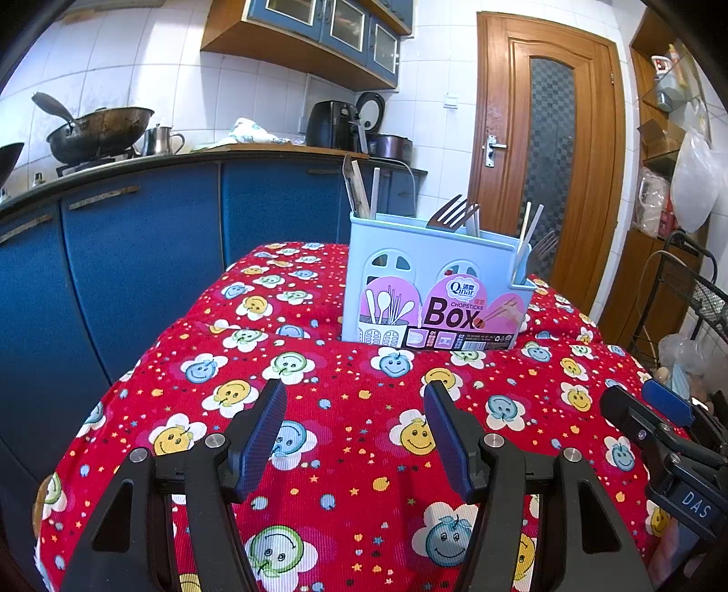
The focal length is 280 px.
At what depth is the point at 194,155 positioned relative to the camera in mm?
452

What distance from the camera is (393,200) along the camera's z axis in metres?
1.277

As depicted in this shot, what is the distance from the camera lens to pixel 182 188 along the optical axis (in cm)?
46.9

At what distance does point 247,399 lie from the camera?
7.13 inches

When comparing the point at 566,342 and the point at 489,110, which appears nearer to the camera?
the point at 566,342

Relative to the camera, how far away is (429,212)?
153.6 cm

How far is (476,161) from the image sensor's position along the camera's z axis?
1244 mm

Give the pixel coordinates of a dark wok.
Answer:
(101, 132)

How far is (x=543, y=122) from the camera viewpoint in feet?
3.122

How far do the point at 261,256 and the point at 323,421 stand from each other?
342 mm

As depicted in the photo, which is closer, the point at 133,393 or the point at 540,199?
the point at 133,393

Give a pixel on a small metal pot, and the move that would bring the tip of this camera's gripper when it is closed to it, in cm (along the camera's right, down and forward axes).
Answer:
[161, 141], offset (-65.4, -60.1, 50.5)

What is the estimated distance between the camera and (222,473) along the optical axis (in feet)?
0.213

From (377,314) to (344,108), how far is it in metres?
1.193

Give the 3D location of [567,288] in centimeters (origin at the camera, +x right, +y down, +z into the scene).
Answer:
(114.7, -13.1, 122.3)

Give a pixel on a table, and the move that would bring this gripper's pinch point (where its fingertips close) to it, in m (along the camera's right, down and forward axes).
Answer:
(345, 456), offset (-0.007, 0.050, 0.020)

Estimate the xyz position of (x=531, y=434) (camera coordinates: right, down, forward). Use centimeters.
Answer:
(12.5, 8.8, 16.0)

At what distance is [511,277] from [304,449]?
22.0cm

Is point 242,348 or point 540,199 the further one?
point 540,199

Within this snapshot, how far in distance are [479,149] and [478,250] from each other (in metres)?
1.387
